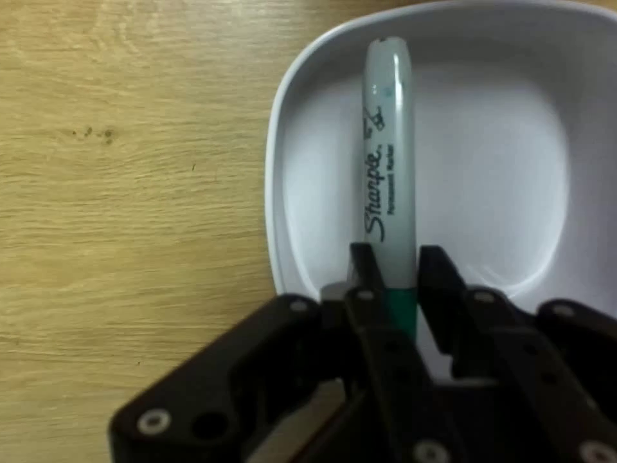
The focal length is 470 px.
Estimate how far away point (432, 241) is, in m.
0.280
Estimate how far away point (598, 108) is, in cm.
23.7
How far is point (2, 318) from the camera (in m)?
0.280
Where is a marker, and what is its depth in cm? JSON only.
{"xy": [389, 76], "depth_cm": 16.4}
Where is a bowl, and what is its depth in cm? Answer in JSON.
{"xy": [543, 85], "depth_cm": 25.4}
